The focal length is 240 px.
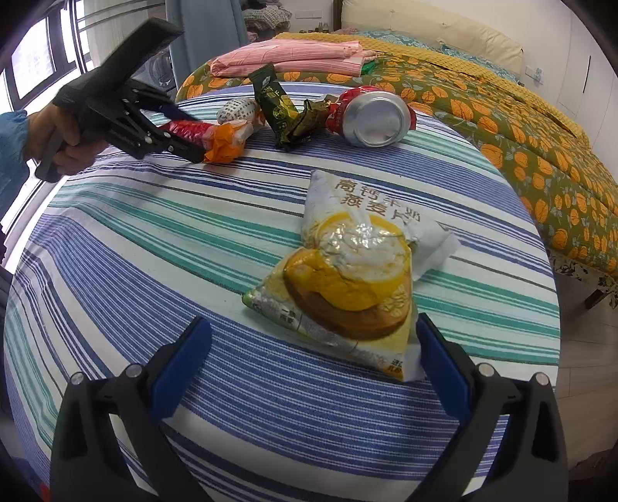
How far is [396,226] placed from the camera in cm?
9.4

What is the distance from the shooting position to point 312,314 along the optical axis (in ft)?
0.305

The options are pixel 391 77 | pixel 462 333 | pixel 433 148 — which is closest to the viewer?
pixel 462 333

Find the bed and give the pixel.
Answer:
(502, 115)

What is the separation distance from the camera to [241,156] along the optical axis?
0.666 ft

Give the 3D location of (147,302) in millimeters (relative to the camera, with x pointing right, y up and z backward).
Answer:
(-99, -29, -119)

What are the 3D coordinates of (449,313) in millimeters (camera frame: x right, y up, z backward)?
(77, -33, -113)

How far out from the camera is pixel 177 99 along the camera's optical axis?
0.416 metres

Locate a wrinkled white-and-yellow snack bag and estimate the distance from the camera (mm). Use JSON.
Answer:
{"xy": [355, 274], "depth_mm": 87}

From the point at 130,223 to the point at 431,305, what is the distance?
0.230 meters

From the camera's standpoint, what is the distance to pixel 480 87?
0.475m

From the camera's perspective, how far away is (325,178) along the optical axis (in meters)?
0.118

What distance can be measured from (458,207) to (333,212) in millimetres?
129

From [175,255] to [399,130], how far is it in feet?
0.692

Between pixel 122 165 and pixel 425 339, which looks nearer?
pixel 425 339

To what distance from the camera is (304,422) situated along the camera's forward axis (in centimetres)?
8.5

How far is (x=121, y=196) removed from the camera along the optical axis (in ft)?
0.596

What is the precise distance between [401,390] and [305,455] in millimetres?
52

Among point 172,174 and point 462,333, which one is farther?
point 172,174
